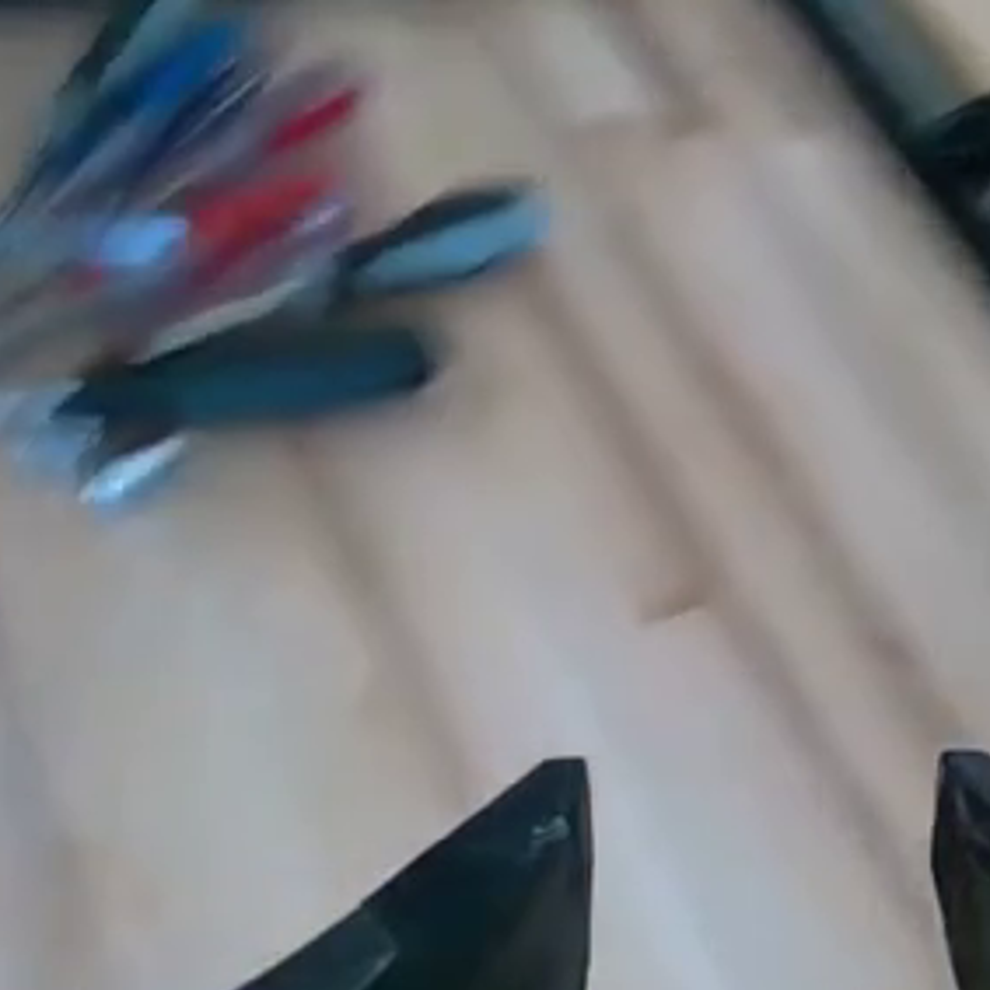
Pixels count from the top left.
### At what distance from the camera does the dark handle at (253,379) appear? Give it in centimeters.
~35.8 cm

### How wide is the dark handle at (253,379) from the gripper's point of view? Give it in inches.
~1.2 in

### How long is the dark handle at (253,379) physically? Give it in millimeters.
~109 mm

